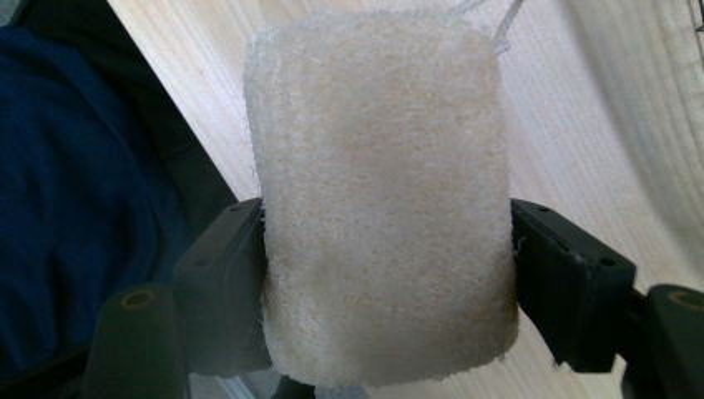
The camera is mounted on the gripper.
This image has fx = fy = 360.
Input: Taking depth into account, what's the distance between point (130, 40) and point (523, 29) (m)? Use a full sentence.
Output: Point (130, 40) and point (523, 29) are 0.272 meters apart.
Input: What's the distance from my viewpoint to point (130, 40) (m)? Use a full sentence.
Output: Relative to the camera, point (130, 40) sits at a depth of 0.269 meters.
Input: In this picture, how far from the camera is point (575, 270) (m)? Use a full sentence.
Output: Along the camera's viewing axis, point (575, 270) is 0.068 meters out.
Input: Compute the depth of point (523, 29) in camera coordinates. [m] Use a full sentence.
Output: Point (523, 29) appears at a camera distance of 0.145 meters.
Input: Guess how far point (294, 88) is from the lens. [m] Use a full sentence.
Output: The distance from the camera to point (294, 88) is 0.070 meters.
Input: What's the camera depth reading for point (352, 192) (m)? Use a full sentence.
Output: The camera's distance to point (352, 192) comes out to 0.072 meters.
